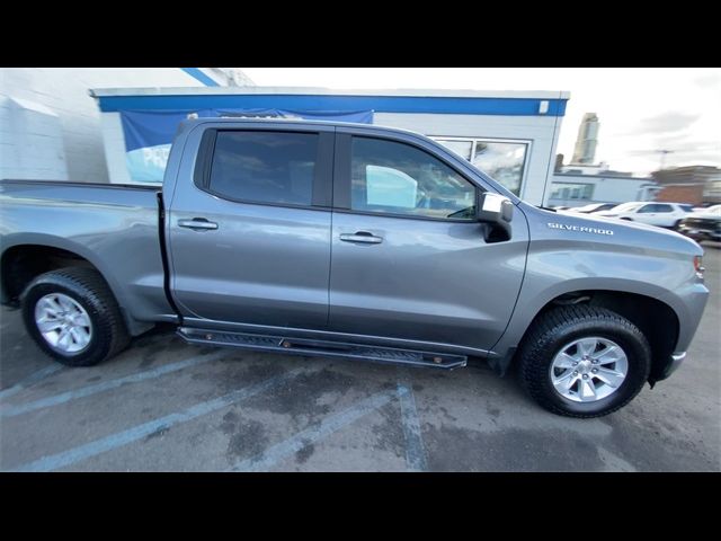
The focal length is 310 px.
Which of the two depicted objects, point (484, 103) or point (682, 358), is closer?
point (682, 358)

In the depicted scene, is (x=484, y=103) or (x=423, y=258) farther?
(x=484, y=103)

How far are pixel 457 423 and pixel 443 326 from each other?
0.74m

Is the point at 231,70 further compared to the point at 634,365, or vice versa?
the point at 231,70

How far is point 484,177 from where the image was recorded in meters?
2.24

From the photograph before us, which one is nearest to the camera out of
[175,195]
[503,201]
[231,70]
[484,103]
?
[503,201]

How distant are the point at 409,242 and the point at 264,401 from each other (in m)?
1.65

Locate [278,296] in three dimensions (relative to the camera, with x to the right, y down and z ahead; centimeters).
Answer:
(-62, 20, 238)

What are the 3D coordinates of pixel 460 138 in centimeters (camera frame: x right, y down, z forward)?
(216, -287, 679)

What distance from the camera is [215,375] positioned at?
107 inches

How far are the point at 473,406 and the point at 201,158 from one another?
289cm

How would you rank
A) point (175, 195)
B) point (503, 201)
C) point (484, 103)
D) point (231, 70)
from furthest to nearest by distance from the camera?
point (231, 70), point (484, 103), point (175, 195), point (503, 201)

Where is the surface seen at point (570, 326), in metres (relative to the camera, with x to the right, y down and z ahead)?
(1.51, 0.40, 2.25)

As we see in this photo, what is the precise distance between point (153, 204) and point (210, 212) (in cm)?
47

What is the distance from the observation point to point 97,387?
2.53 m

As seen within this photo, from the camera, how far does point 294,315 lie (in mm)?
2422

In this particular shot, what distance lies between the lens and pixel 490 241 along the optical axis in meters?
2.16

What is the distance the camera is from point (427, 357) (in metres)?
2.42

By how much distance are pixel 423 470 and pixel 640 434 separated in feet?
5.66

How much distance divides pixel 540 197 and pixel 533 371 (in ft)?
18.7

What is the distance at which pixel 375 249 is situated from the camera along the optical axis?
87.1 inches

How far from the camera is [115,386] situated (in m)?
2.55

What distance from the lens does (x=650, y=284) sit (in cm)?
215
